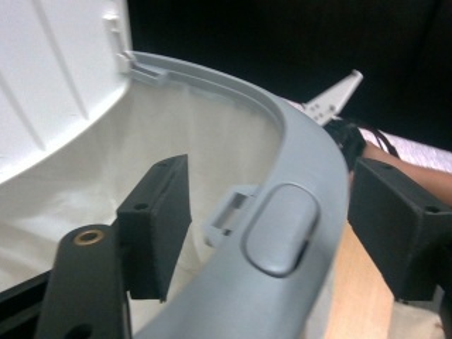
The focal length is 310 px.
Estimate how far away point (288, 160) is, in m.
0.137
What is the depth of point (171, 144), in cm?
24.8
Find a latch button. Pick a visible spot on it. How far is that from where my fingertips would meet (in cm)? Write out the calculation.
Where the fingertips would meet: pixel (269, 190), depth ≈ 11.4 cm
Latch button: pixel (281, 229), depth ≈ 11.1 cm
Ahead = object depth − fingertip depth = 11.1 − 11.4 = -0.3 cm
Right of the fingertips ≈ 0.4 cm
Down from the fingertips ≈ 1.4 cm
Straight-line distance = √(ahead² + right² + down²) = √((-0.3)² + 0.4² + 1.4²) = 1.5 cm
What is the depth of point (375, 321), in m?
0.329
